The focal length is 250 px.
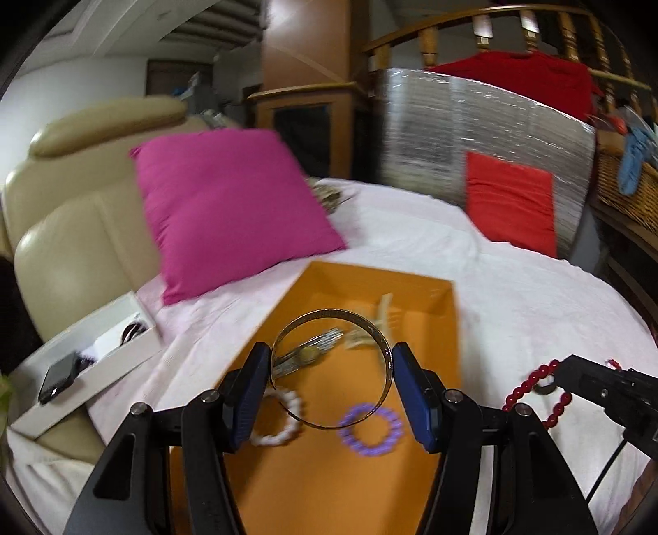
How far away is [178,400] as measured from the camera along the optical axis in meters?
0.230

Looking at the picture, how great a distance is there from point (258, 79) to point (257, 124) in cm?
477.5

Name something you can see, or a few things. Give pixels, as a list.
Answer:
- orange tray [446,324]
- bangle [331,368]

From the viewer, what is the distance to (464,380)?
0.247 meters

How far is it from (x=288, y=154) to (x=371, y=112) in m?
0.615

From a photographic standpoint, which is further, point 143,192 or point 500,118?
point 500,118

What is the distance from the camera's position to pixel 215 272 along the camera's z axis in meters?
0.390

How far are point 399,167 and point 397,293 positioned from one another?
86.7 cm

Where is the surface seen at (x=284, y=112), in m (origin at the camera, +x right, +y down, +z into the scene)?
(-0.176, -0.686, 0.842)

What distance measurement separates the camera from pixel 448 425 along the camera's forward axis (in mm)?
67

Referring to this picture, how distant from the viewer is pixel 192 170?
37.4 cm

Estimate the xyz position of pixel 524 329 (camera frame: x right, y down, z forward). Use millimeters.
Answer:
(309, 75, 305)

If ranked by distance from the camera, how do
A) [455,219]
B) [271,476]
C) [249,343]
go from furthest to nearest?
1. [455,219]
2. [249,343]
3. [271,476]

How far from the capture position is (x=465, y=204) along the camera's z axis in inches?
37.20

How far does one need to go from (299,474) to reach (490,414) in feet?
0.579

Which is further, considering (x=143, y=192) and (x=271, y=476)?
(x=143, y=192)

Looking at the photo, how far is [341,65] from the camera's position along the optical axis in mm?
670

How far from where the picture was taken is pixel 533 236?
0.668 m
